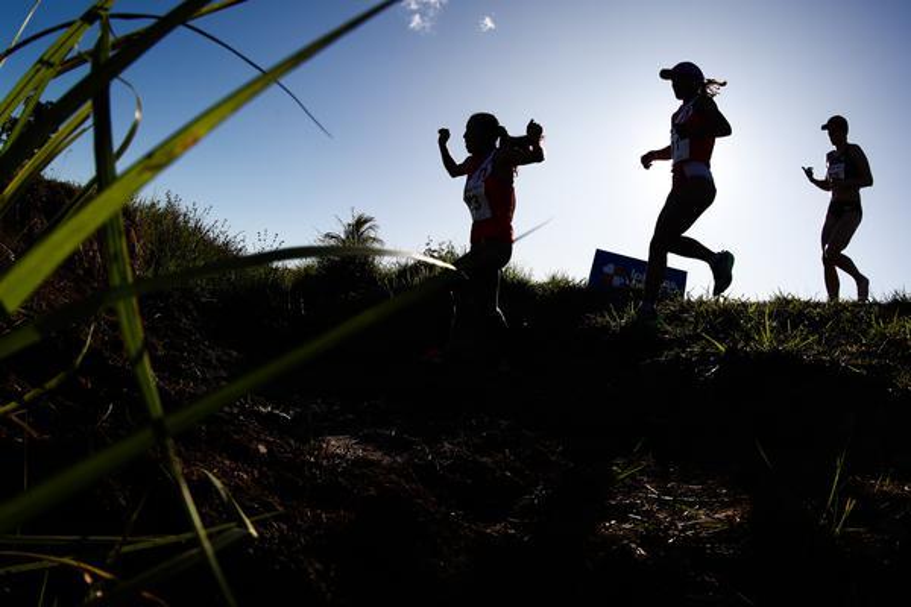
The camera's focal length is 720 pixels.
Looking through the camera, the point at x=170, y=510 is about 1.75 m away.
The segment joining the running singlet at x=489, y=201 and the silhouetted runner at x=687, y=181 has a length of 1.17 m.
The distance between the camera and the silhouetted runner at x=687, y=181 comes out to 4.24 m.
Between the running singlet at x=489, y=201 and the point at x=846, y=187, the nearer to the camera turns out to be the running singlet at x=489, y=201.
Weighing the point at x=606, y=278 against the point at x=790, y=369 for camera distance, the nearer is the point at x=790, y=369.
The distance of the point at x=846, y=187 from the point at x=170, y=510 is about 6.02 m.
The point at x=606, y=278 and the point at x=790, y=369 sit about 2.82 m from each other.
